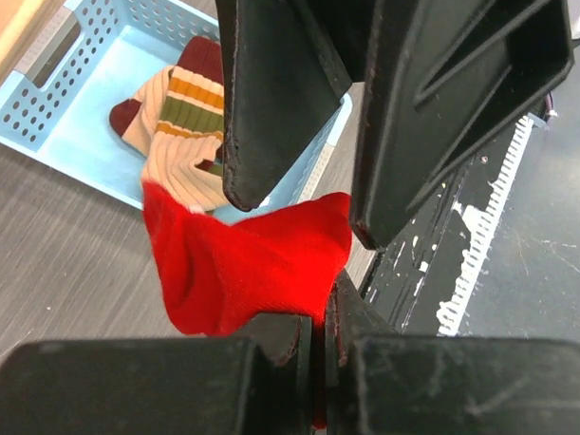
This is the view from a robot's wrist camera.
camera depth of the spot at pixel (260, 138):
6 in
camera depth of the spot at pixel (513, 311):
20 in
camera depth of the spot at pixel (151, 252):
18 in
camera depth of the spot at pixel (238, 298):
4 in
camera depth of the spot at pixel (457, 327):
20 in
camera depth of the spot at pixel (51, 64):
17 in
